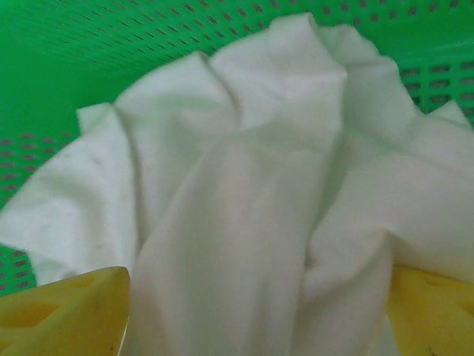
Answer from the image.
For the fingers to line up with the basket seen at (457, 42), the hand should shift 3.5 inches to the right.
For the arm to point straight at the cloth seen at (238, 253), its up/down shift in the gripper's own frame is 0.4 inches up.
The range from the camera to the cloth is 3.5 inches.
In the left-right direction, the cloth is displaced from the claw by 0.2 inches to the left.
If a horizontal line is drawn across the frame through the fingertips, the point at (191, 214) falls above it.
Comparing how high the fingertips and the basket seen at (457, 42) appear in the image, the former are lower.
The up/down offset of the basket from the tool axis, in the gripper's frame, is 2.4 inches up.
